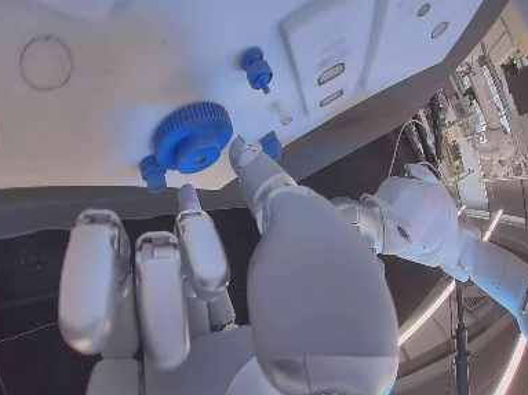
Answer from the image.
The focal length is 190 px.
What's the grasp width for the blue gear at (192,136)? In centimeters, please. About 5.7 centimeters across.
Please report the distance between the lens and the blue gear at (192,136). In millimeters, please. Close to 115 millimeters.
